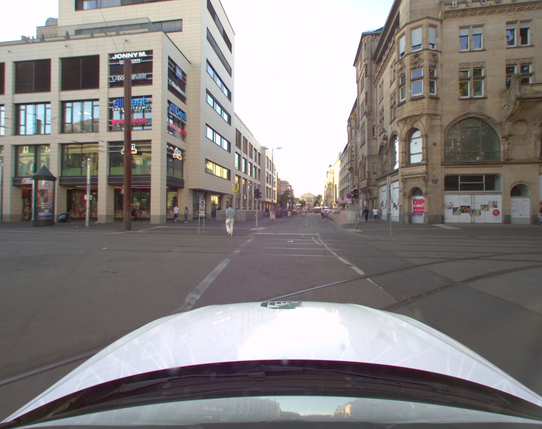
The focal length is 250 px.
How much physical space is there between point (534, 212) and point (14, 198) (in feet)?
160

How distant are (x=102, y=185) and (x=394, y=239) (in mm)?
26570

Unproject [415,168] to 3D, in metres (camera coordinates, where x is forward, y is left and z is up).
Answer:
(21.23, -12.36, 3.85)

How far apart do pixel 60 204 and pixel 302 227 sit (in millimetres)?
25034

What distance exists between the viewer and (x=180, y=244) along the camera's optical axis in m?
11.9

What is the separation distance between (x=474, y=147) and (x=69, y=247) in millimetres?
27989

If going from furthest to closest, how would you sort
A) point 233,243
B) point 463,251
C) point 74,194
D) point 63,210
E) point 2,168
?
point 74,194 → point 63,210 → point 2,168 → point 233,243 → point 463,251

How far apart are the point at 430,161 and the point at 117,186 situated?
100ft

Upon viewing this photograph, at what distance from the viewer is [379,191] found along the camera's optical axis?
3200 cm

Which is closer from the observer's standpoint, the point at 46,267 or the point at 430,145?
the point at 46,267

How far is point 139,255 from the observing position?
8988 mm

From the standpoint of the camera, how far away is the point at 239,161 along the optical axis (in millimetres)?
52405

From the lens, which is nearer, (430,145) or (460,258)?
(460,258)

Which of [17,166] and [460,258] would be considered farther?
[17,166]

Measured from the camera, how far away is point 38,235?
15468 mm

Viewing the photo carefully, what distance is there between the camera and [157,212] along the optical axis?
24693mm

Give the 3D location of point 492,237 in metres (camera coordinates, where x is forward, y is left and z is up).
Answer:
(14.84, -13.18, -1.34)

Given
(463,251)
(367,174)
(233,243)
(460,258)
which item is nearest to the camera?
(460,258)

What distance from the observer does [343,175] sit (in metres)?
69.5

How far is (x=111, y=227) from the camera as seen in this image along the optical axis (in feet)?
72.6

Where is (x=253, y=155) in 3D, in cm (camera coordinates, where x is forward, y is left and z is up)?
(6220, 424, 1430)

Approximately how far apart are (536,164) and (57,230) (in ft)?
122

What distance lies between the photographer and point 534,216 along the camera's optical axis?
1968 cm
